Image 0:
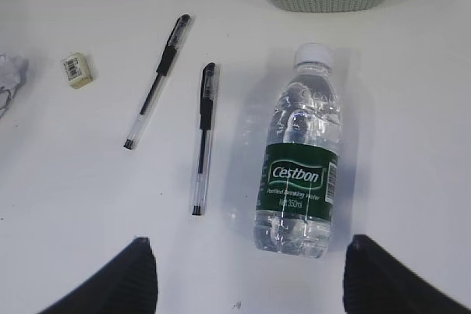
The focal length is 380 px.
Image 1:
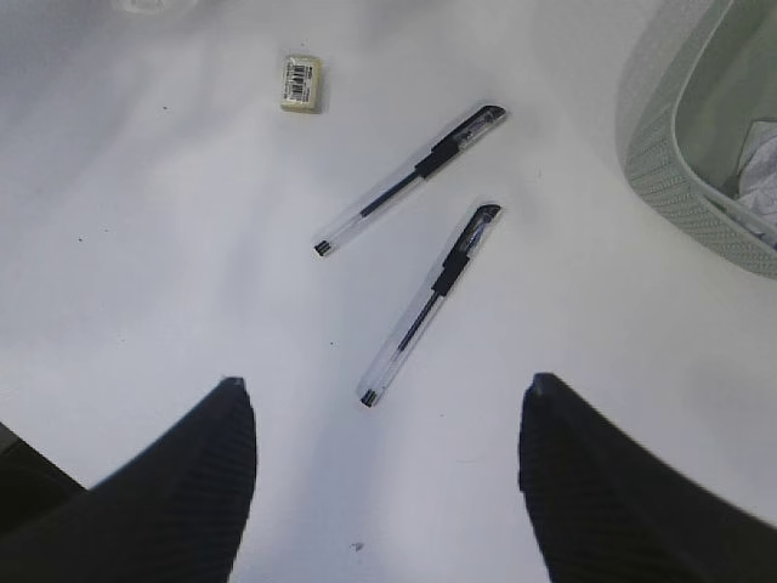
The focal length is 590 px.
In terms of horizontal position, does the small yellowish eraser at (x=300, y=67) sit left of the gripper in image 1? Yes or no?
yes

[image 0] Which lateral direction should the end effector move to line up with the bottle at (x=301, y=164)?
right

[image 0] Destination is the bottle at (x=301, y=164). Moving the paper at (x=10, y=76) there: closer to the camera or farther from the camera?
closer

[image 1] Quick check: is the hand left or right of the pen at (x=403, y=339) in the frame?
left

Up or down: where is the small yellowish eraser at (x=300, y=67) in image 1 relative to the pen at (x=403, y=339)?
up

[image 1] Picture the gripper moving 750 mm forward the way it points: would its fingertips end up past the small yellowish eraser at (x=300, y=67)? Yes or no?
yes

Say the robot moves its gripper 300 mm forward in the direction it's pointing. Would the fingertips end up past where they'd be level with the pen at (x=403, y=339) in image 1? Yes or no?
yes

